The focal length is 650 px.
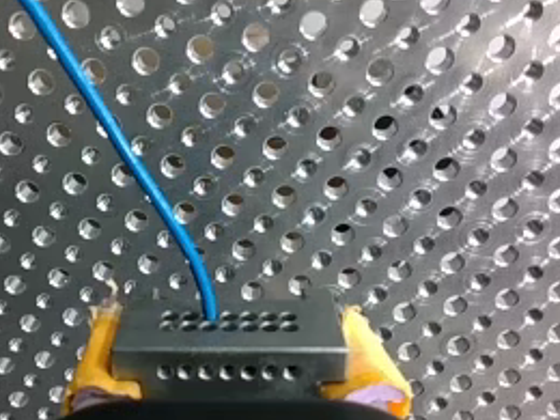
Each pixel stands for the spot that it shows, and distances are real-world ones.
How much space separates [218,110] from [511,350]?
15.9 cm

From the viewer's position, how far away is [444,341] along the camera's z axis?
0.281 meters

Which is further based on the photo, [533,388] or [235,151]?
[533,388]

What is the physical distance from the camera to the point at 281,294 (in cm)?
27.2

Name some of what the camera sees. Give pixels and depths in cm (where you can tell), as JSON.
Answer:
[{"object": "perforated counter", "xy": [459, 184], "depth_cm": 25.3}, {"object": "connector", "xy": [233, 358], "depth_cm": 11.1}, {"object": "blue cable", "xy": [134, 173]}]

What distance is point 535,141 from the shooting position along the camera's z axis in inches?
9.69

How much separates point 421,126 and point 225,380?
156mm

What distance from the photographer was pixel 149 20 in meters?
0.227

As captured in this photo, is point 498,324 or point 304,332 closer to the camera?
point 304,332

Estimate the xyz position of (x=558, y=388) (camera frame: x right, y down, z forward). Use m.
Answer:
(0.120, 0.078, 0.291)

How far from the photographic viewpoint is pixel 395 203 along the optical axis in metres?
0.256

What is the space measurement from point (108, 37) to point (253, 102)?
0.185 feet

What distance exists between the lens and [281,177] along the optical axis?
0.251m

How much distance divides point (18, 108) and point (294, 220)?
114mm

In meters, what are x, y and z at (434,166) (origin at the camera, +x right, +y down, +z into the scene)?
(0.057, -0.016, 0.250)

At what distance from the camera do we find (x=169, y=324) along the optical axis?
11.8 centimetres

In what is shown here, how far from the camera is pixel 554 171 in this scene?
0.251 metres

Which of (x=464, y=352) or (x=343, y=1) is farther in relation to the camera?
(x=464, y=352)
